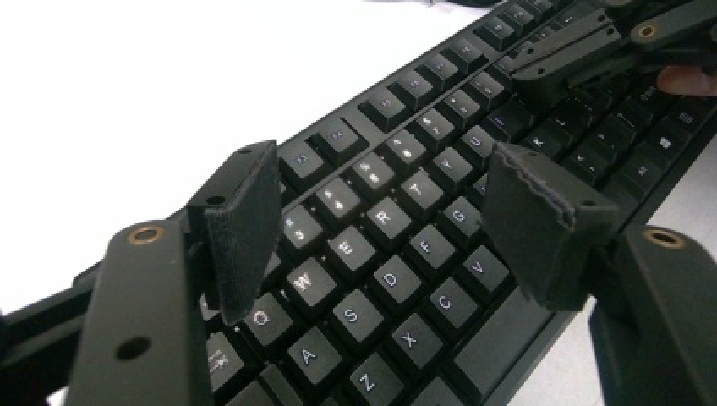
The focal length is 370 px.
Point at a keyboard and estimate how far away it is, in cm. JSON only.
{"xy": [391, 320], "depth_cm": 12.7}
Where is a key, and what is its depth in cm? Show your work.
Pixel: (357, 320)
Opposite edges: (341, 303), (373, 340)
Apparent size = sqrt((373 - 341)^2 + (340 - 303)^2) = 49 px
True size ≈ 1.6 cm
Depth = focal length * true size / apparent size = 370 * 1.6 / 49 = 12.1 cm
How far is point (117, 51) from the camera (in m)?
0.193
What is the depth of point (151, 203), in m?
0.156
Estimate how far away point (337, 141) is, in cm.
15.3
